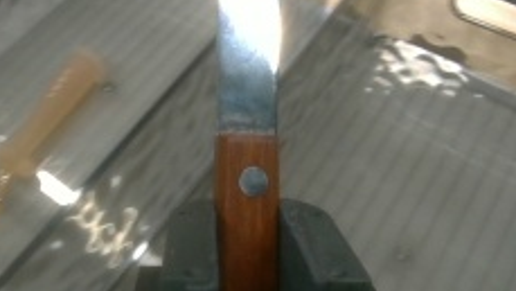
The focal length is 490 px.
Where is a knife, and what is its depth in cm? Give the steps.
Pixel: (246, 147)
Opposite edges: (214, 205), (277, 205)
Size in the image = 277 − 214 = 63 px
Real size ≈ 1.1 cm
Distance = focal length × real size / size in the image = 490 × 1.1 / 63 = 8.6 cm
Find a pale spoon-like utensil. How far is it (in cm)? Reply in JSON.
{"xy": [23, 143], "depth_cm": 25.6}
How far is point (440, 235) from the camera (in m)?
0.237
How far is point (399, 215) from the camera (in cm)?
24.3
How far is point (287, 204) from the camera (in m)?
0.089
